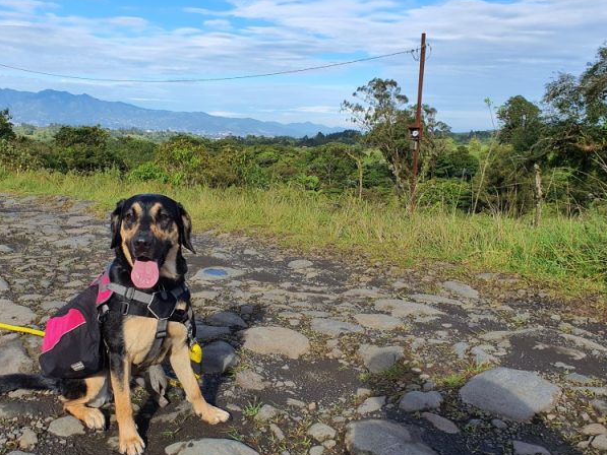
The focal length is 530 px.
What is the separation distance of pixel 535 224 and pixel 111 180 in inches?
412

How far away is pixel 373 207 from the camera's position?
9588 mm

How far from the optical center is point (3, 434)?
106 inches

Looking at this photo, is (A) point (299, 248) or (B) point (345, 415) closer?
(B) point (345, 415)

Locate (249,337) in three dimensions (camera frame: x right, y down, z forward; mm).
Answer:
(-420, 859, 4067)

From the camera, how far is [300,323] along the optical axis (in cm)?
445

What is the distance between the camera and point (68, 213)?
33.3ft

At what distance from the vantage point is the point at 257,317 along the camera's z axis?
4.61 metres

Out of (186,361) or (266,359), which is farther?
(266,359)

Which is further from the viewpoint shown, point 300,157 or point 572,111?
point 300,157

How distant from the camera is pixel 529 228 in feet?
23.8

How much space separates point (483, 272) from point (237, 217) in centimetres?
470

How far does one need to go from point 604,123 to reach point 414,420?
22.8 meters

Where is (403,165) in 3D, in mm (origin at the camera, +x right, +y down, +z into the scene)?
(5099, -3186, 27471)

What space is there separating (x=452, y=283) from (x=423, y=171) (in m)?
10.3

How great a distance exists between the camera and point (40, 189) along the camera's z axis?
523 inches

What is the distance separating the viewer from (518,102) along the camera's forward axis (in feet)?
80.8

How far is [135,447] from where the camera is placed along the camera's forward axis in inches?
104

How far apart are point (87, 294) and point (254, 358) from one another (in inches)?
51.6

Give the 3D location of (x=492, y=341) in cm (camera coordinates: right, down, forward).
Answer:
(147, 89, 413)

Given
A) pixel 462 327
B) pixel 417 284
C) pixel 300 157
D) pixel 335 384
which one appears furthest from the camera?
pixel 300 157

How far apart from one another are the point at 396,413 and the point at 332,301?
84.3 inches

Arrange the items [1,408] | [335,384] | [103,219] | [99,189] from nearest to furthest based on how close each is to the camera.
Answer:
[1,408] < [335,384] < [103,219] < [99,189]
